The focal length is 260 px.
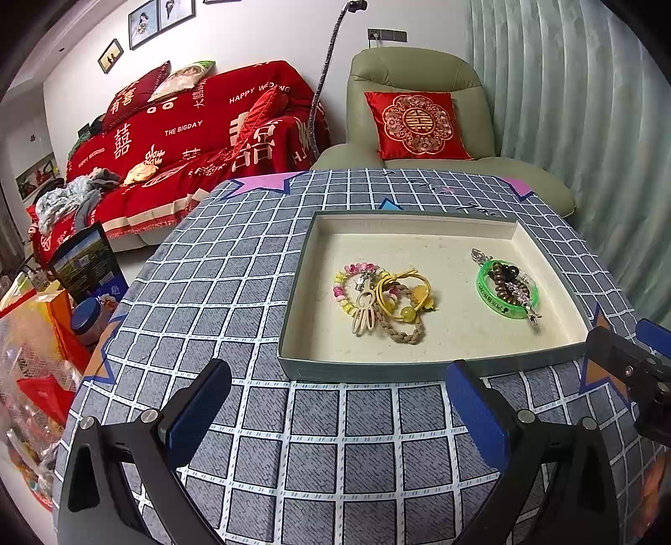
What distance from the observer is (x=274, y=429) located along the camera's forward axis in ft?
0.542

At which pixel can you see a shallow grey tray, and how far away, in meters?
(419, 369), 0.169 meters

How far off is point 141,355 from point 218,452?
143 millimetres

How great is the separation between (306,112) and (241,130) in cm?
39.4

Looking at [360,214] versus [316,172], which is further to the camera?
[316,172]

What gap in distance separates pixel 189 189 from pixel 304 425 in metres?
1.118

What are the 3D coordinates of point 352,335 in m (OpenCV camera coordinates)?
(0.012, 0.042, 0.222)

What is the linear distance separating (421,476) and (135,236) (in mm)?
1607

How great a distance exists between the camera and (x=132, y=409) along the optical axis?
16.7 cm

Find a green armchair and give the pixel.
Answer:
[419,109]

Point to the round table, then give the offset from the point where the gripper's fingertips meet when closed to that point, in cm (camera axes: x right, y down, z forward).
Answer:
[235,268], offset (-12.9, -5.7, 17.4)

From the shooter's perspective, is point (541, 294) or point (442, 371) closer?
point (442, 371)

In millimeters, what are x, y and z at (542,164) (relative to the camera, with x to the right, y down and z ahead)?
(941, -565, 814)

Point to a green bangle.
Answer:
[505,289]

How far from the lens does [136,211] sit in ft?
3.256

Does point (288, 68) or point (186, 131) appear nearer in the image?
point (288, 68)

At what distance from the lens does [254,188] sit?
1.647 feet

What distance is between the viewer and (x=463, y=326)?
0.717 feet

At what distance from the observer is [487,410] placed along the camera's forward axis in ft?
0.229

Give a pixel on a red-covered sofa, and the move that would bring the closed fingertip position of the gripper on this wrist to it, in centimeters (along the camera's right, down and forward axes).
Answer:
(188, 138), offset (-95.8, -98.3, 112.5)

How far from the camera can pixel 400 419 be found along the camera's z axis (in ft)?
0.548

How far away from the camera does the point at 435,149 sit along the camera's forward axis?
3.002 feet
